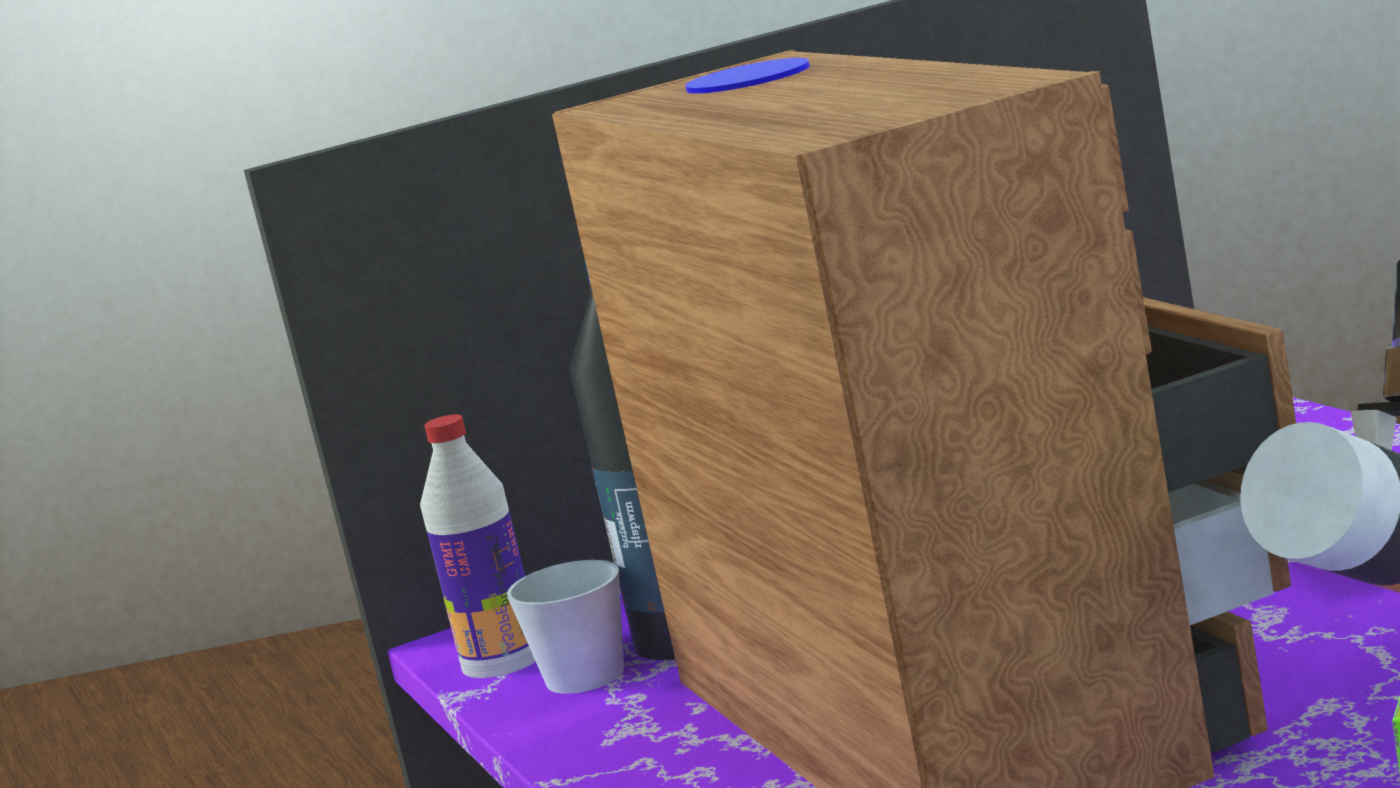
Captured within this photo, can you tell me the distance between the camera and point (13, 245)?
4.56m

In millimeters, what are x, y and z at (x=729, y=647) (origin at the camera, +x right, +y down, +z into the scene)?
(20, 175, 1574)

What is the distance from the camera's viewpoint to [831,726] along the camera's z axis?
1427 mm

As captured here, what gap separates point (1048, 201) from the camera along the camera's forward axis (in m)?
1.28

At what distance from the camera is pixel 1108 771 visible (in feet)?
4.45

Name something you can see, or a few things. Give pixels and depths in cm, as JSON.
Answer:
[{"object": "bottle", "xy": [473, 553], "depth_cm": 177.5}, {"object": "coaster", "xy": [747, 75], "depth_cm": 154.8}]

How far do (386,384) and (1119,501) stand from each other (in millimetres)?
748

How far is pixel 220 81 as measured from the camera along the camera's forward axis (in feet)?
14.67

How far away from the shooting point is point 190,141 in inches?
177.28

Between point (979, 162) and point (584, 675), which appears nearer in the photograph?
point (979, 162)

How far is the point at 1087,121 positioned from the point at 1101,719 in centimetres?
35.2

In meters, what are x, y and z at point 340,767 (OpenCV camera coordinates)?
(-0.630, 0.655, 4.006)

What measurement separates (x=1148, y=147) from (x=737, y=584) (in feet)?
2.67

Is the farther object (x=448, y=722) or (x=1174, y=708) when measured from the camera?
(x=448, y=722)

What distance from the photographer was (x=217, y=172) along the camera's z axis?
451.9 centimetres

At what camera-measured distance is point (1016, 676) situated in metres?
1.32

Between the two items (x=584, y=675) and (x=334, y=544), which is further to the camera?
(x=334, y=544)

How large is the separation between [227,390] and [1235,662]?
3.49m
